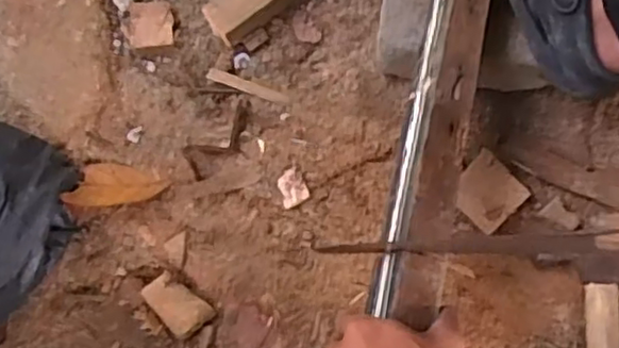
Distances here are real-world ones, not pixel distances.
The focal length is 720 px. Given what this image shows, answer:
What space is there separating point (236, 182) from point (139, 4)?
0.683 feet

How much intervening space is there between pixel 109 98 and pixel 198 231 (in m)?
0.159

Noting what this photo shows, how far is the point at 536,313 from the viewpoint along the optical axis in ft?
2.082

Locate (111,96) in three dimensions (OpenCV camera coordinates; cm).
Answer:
(-19.2, -7.5, 70.6)

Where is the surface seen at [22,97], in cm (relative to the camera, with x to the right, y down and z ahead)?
(-27.0, -7.3, 69.4)

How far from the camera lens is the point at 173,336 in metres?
0.635

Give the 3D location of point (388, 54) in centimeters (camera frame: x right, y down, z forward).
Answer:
(7.2, -10.9, 65.0)

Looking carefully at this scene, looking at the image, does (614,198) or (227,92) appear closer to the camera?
(614,198)

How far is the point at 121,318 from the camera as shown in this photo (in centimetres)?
64.2

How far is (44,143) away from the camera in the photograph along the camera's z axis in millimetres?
655

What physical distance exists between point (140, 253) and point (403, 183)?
262 mm

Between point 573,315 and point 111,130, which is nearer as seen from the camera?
point 573,315

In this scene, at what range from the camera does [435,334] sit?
0.489m

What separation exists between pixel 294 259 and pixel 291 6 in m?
0.259

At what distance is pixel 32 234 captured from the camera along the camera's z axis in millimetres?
611

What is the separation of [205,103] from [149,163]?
7.8 cm

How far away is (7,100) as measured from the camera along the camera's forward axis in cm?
68.4

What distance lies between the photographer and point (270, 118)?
0.705 meters

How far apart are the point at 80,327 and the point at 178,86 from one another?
24.5 cm

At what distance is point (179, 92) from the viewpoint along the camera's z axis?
0.718 meters
